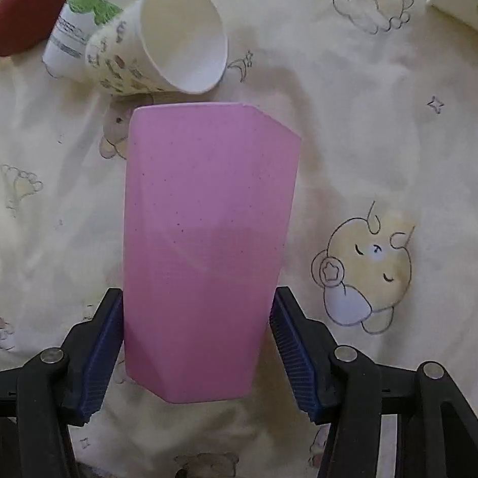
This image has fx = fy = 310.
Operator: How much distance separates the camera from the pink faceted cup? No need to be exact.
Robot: around 9 cm
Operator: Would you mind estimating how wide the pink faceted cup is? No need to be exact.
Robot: around 5 cm
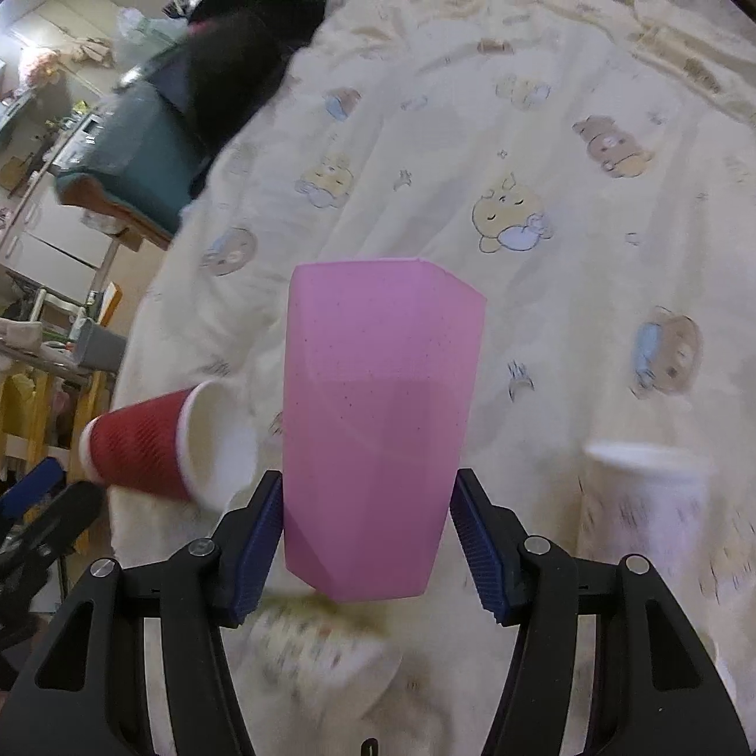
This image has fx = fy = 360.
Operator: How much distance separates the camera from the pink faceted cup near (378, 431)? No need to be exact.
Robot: around 9 cm
